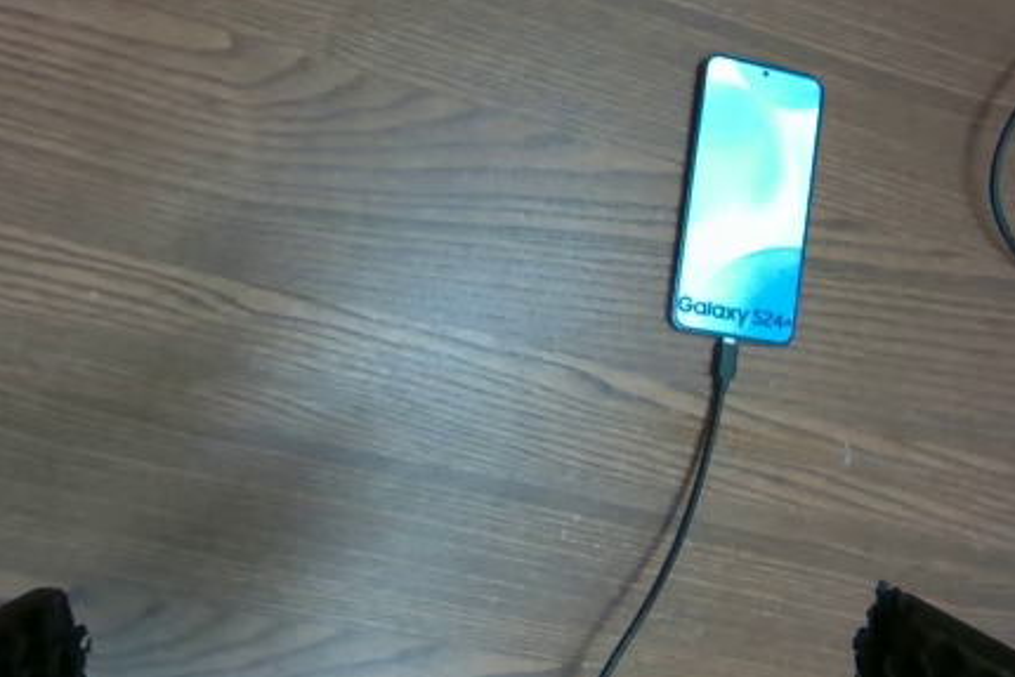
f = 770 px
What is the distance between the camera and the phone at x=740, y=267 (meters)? 0.428 meters
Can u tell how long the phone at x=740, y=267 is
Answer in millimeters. 156 millimeters
